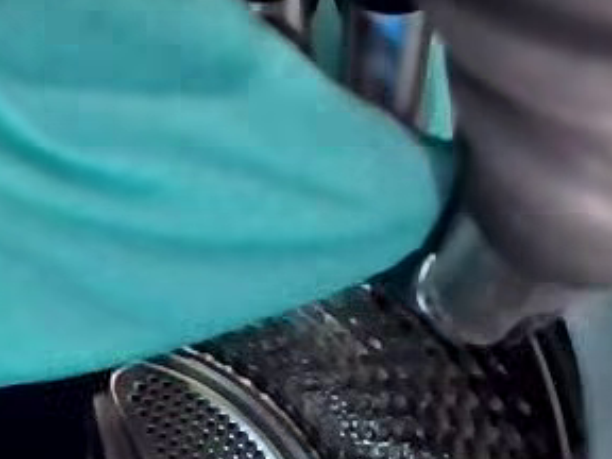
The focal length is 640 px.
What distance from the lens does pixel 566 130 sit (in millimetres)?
69

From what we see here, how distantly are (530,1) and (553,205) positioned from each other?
0.025 m

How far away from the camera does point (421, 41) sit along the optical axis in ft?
0.289

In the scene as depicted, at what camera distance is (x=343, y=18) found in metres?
0.091

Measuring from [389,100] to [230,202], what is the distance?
0.091 feet

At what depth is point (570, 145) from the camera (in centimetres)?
7.0

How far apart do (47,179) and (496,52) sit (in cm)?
6.2

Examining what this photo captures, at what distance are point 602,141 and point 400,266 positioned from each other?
1.21 inches

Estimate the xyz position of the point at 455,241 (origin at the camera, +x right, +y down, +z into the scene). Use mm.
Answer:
(20, 2, 86)

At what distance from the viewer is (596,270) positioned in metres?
0.078

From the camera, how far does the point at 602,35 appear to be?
2.41 inches

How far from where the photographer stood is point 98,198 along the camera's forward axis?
9.3cm

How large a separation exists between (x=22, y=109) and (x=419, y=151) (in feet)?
0.173

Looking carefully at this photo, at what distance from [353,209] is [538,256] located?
2.6cm

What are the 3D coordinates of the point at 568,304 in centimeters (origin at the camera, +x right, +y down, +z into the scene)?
(3.7, 1.1, 8.8)

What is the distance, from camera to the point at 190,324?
0.105 meters

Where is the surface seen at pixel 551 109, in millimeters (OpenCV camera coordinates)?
(26, -13, 68)

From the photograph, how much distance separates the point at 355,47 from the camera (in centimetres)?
9.3
